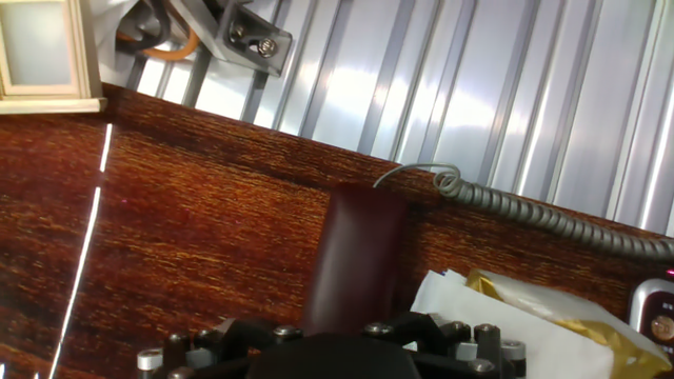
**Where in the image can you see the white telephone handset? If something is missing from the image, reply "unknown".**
unknown

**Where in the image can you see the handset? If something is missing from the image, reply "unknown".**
<356, 258>

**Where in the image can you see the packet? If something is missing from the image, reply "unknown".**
<537, 310>

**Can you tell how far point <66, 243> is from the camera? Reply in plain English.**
The image puts point <66, 243> at a depth of 30.0cm.

